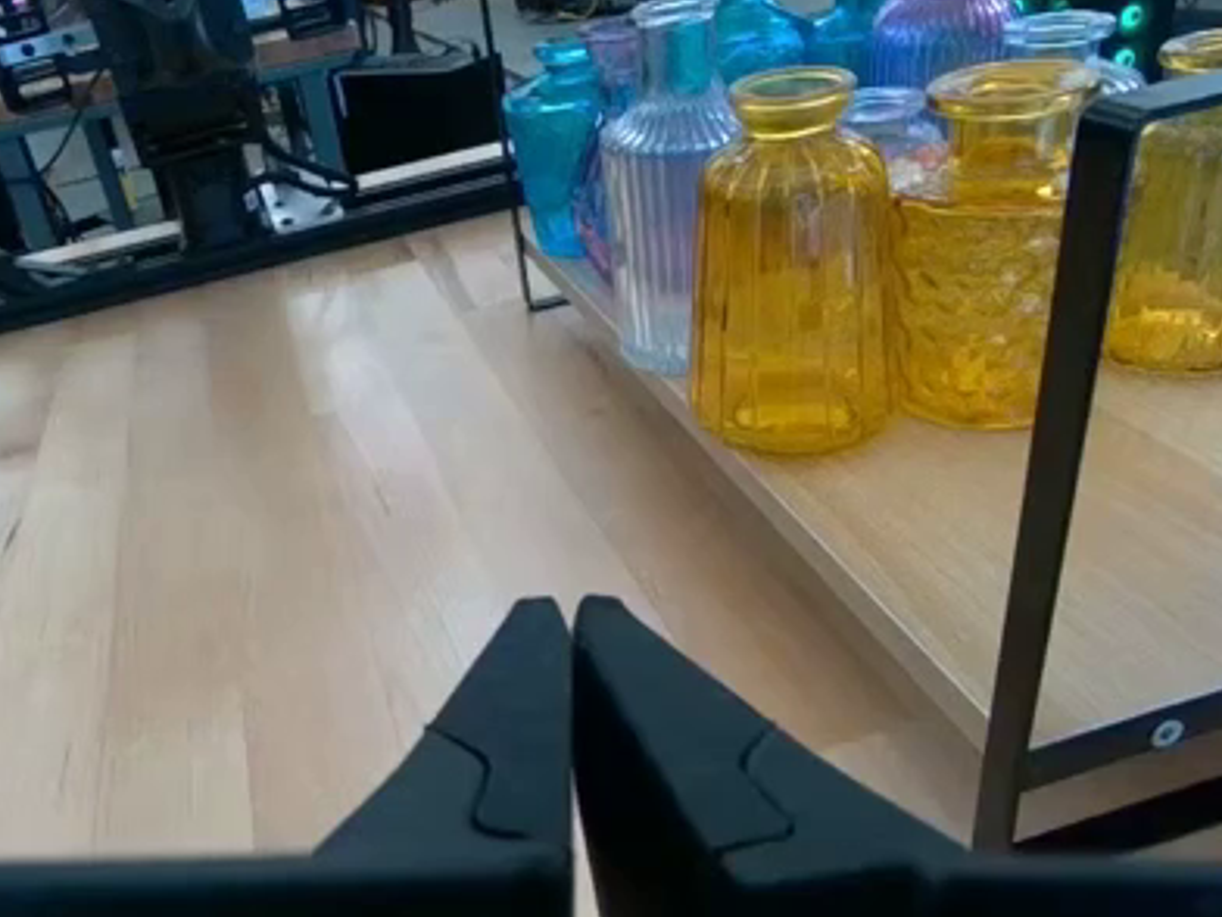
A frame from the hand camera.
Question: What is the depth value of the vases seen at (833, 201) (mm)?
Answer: about 289 millimetres

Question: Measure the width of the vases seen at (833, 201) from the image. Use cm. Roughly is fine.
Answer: about 6 centimetres

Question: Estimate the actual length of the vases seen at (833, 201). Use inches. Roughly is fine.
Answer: about 5 inches

